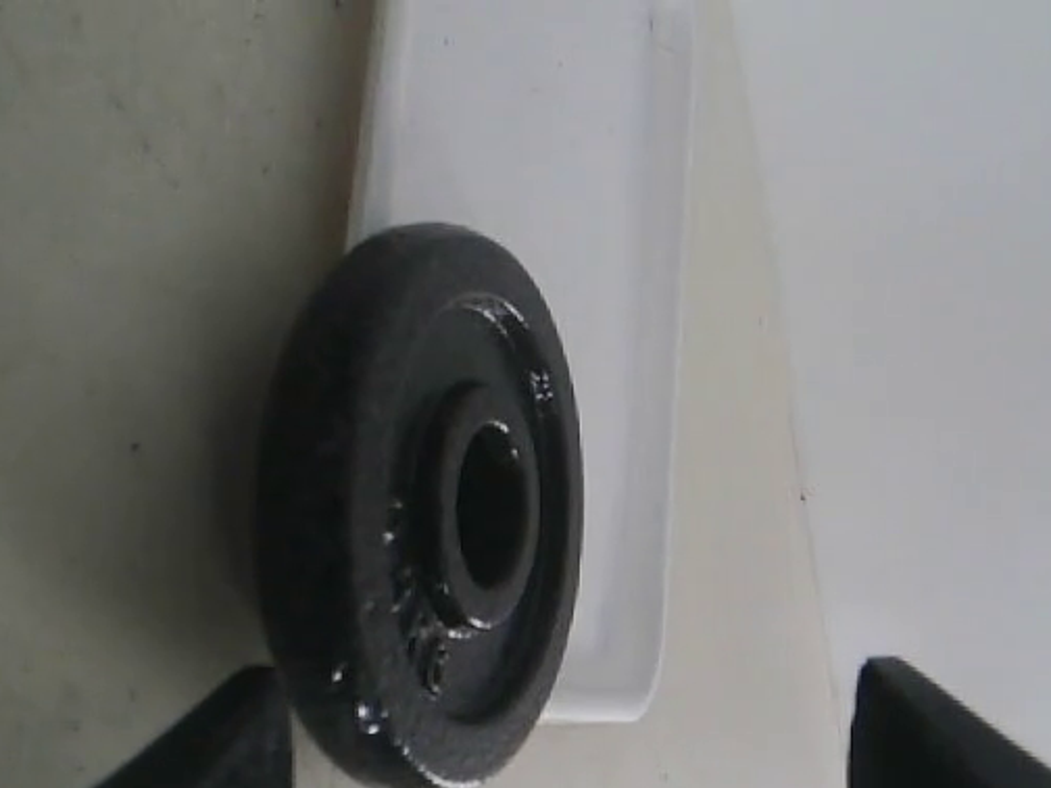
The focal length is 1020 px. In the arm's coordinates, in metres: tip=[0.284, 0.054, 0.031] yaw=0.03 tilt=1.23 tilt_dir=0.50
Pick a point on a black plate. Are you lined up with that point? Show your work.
Black plate: pixel (432, 501)
Where the gripper would land, going straight down: (305, 705)
Offset right in the picture ≈ 0.018 m
Offset up in the picture ≈ 0.026 m
Picture right, in the arm's axes = (cos(yaw), sin(yaw)) = (cos(0.03), sin(0.03)) = (1.000, 0.030)
Picture up, in the arm's axes = (-sin(yaw), cos(yaw)) = (-0.030, 1.000)
Move = offset right * picture right + offset up * picture up = 0.018 * (1.000, 0.030) + 0.026 * (-0.030, 1.000) = (0.017, 0.027) m
Target = tip + move = (0.284, 0.054) + (0.017, 0.027) = (0.301, 0.081) m
Distance to move = sqrt(0.017^2 + 0.027^2) = 0.032 m
Lined up (within 0.02 m)? 0.032 >= 0.02, so no
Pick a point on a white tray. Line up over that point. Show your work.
White tray: pixel (524, 146)
Where the gripper would land, going straight down: (305, 705)
Offset right in the picture ≈ 0.100 m
Offset up in the picture ≈ 0.114 m
Picture right, in the arm's axes = (cos(yaw), sin(yaw)) = (cos(0.03), sin(0.03)) = (1.000, 0.030)
Picture up, in the arm's axes = (-sin(yaw), cos(yaw)) = (-0.030, 1.000)
Move = offset right * picture right + offset up * picture up = 0.100 * (1.000, 0.030) + 0.114 * (-0.030, 1.000) = (0.097, 0.117) m
Target = tip + move = (0.284, 0.054) + (0.097, 0.117) = (0.381, 0.171) m
Distance to move = sqrt(0.097^2 + 0.117^2) = 0.152 m
Already lined up (within 0.02 m)? 0.152 >= 0.02, so no
